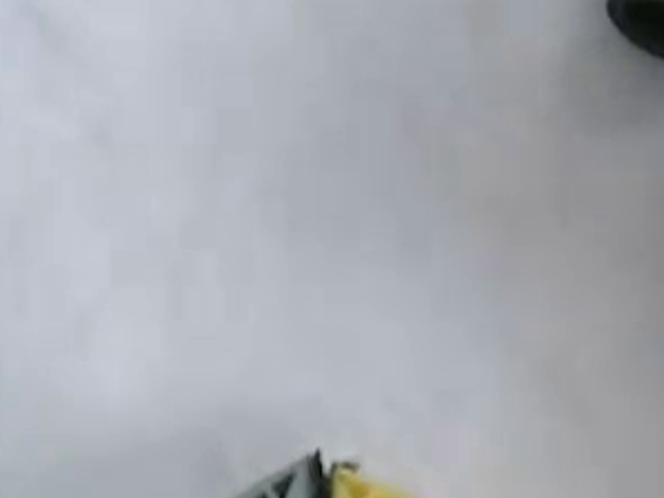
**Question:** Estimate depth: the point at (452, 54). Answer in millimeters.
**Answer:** 156 mm from the camera.

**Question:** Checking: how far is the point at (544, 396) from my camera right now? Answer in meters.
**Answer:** Its depth is about 0.142 m.

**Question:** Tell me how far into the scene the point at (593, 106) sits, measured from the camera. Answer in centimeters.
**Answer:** Approximately 15.1 cm.

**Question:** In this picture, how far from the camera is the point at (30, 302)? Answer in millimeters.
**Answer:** About 157 mm.

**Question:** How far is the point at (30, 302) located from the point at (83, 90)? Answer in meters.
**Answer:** About 0.034 m.

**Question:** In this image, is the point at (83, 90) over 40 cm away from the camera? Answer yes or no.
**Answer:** no

